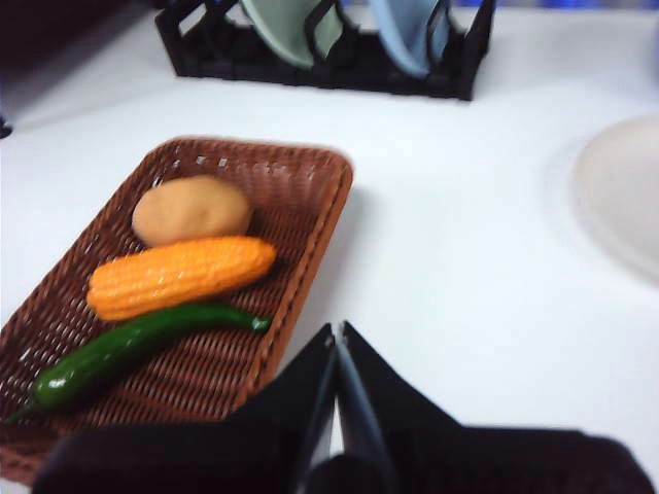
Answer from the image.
Say the depth of the potato at 191,209.
1. 504 millimeters 2. 706 millimeters 3. 256 millimeters 4. 359 millimeters
4. 359 millimeters
Is it the spot at 99,345 or the basket at 299,196 that's closer to the camera?
1. the spot at 99,345 2. the basket at 299,196
1. the spot at 99,345
What depth does the camera see the white table at 475,288 at?
1. 224 millimeters 2. 371 millimeters 3. 136 millimeters 4. 614 millimeters
2. 371 millimeters
